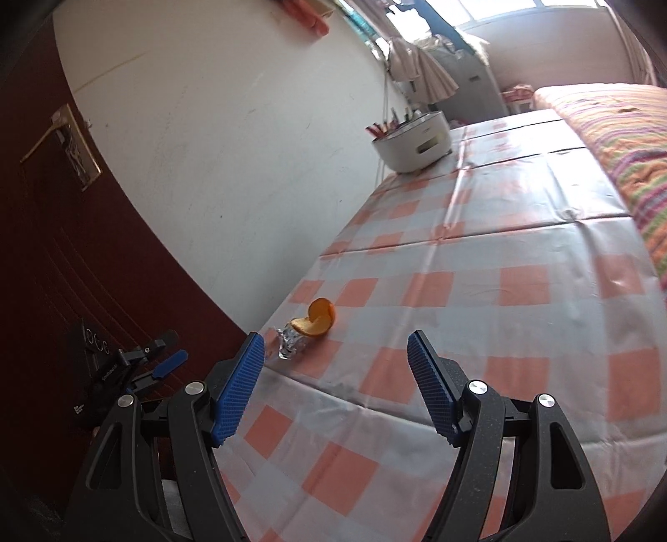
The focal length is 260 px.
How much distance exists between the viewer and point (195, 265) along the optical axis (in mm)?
532

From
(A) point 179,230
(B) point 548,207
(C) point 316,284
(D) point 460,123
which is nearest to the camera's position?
(B) point 548,207

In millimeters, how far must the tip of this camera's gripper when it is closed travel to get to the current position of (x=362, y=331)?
172

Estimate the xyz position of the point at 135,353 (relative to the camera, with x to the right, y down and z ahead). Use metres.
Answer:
(-0.187, 0.075, 0.176)

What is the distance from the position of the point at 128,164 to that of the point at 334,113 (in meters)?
0.75

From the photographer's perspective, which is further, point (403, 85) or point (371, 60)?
point (403, 85)

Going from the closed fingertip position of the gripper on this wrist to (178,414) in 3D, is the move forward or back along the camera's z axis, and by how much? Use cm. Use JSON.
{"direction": "back", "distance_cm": 7.1}

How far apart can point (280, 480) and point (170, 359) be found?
0.679ft

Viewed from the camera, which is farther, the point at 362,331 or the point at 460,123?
the point at 460,123

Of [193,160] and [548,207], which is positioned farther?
[193,160]

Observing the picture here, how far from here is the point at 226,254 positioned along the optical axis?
1.929 ft

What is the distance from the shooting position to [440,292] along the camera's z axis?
0.27 meters

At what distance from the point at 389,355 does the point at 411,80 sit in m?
1.66

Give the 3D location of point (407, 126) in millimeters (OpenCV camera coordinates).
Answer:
(185, -376, 565)

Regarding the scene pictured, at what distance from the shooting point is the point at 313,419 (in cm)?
23.0

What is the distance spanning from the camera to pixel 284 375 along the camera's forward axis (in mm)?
308

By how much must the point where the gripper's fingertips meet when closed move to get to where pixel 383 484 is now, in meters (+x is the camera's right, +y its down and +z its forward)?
(0.035, 0.124, 0.014)

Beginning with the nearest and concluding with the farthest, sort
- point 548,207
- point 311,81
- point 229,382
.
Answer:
point 229,382 < point 548,207 < point 311,81

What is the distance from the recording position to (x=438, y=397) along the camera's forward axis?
0.08 m

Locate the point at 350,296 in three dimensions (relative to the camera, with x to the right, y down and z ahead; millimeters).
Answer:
(21, 33, 364)

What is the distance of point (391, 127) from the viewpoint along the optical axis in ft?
2.00

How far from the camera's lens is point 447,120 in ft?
5.28

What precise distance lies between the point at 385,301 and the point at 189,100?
700 millimetres

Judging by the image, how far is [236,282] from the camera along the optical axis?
0.60 meters

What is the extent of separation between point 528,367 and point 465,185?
374mm

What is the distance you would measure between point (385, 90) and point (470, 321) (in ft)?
4.62

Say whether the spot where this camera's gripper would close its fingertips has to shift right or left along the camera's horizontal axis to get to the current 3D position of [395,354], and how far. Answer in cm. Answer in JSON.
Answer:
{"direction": "right", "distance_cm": 5.9}
